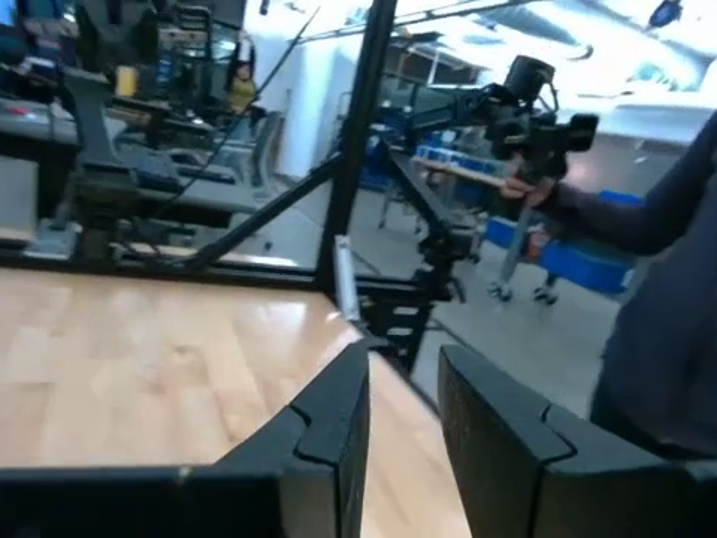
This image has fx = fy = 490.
the spot at pixel <87, 262> distance from lens:
0.684 meters.
the spot at pixel <468, 428> distance from lens:
0.084 meters.
the spot at pixel <48, 286> distance from lens:
0.618 meters.
the spot at pixel <454, 380> distance from lens:
0.090 meters.
